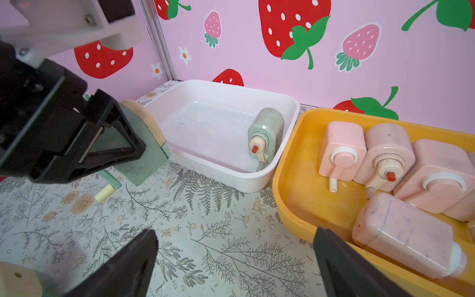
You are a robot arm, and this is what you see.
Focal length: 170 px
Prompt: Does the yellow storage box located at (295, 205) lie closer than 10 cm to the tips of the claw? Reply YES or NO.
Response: NO

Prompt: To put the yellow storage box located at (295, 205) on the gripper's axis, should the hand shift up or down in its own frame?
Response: down

